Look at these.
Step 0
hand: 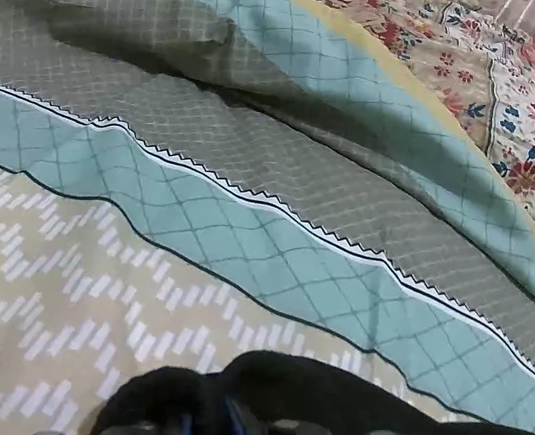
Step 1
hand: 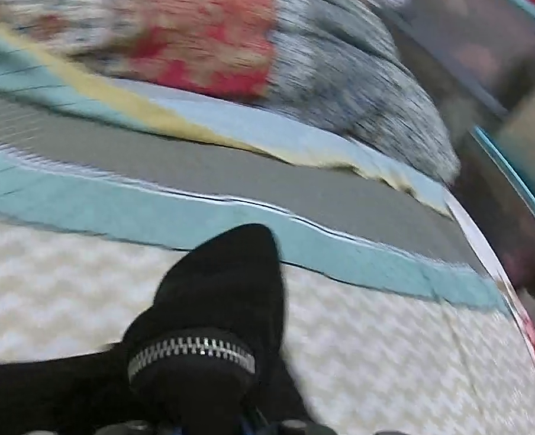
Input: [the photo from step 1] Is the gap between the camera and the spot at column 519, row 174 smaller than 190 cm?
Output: yep
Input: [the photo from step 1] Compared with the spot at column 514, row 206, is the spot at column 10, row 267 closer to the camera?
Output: yep
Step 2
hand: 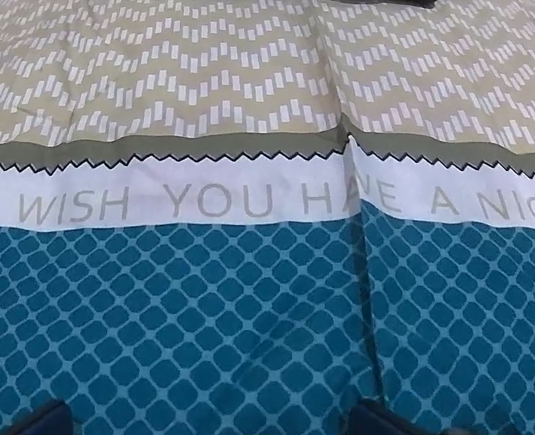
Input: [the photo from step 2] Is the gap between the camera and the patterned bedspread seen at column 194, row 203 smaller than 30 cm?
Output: yep
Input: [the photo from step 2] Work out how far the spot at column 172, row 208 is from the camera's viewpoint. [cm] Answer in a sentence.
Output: The camera depth at the spot at column 172, row 208 is 21.5 cm.
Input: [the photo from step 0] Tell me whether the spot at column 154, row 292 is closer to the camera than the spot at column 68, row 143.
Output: yep
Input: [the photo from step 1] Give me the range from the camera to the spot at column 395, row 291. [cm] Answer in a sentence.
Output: The picture puts the spot at column 395, row 291 at a depth of 54.3 cm.
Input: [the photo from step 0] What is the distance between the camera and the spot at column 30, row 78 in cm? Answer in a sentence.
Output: The z-distance from the camera to the spot at column 30, row 78 is 32.9 cm.
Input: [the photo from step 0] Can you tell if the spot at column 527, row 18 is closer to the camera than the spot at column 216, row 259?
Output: nope
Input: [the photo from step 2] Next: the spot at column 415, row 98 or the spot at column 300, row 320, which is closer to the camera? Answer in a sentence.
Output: The spot at column 415, row 98 and the spot at column 300, row 320 differ in depth, and the closer of them is the spot at column 300, row 320.
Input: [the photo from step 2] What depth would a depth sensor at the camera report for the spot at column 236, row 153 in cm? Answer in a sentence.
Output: In camera coordinates, the spot at column 236, row 153 has a depth of 23.6 cm.
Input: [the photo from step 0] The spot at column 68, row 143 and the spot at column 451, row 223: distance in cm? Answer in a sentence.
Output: The distance of the spot at column 68, row 143 from the spot at column 451, row 223 is about 32.1 cm.
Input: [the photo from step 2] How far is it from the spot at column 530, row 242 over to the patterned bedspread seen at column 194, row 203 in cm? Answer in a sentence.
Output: The estimated distance from the patterned bedspread seen at column 194, row 203 to the spot at column 530, row 242 is 17.6 cm.
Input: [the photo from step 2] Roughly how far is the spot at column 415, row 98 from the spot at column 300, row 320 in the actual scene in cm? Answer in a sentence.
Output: In the real scene, the spot at column 415, row 98 and the spot at column 300, row 320 are separated by 17.1 cm, point to point.
